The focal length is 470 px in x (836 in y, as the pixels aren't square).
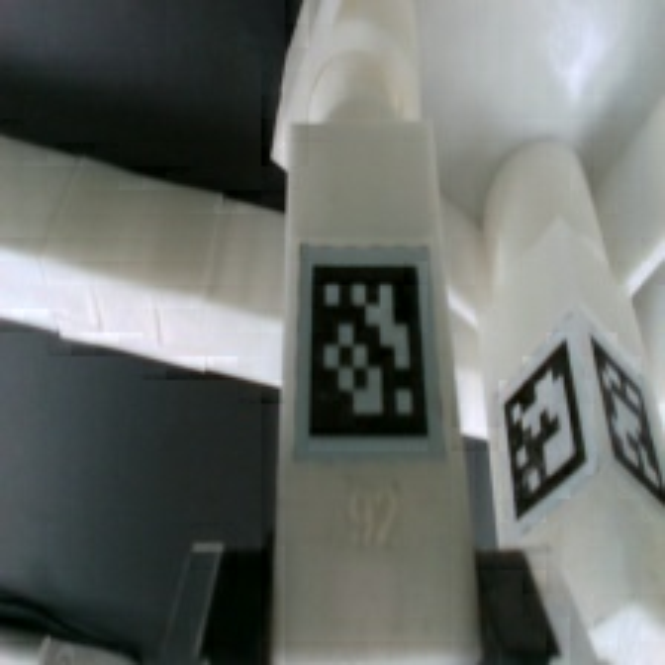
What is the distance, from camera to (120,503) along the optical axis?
27.0 centimetres

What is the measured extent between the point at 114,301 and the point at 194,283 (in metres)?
0.026

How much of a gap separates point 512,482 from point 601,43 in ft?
0.248

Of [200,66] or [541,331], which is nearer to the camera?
[541,331]

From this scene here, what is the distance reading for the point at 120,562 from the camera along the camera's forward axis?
0.996ft

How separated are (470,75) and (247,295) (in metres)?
0.079

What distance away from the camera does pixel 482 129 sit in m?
0.147

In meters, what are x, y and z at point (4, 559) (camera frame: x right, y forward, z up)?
(-0.224, 0.315, -0.088)

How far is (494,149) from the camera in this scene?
5.88 inches

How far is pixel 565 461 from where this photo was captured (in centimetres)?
10.4

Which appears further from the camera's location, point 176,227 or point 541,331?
point 176,227

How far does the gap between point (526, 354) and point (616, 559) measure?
0.038 meters

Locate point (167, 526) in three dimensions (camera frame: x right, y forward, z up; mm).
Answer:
(-100, 278, -67)

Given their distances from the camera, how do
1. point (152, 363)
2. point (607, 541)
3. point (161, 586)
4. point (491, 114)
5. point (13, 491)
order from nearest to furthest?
point (607, 541)
point (491, 114)
point (152, 363)
point (13, 491)
point (161, 586)

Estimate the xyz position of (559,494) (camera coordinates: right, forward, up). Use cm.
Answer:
(4.9, 10.3, -2.1)

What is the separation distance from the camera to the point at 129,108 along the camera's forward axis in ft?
0.510

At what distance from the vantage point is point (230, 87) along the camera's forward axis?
0.491ft

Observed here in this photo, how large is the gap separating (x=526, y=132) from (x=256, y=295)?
0.295ft

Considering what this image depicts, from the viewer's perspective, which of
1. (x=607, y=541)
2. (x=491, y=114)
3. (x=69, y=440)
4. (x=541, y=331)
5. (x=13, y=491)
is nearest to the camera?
(x=607, y=541)

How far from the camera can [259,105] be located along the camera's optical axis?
0.497ft

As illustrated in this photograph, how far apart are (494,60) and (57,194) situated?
0.462 ft

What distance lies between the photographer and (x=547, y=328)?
119mm

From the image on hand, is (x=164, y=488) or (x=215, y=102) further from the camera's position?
(x=164, y=488)
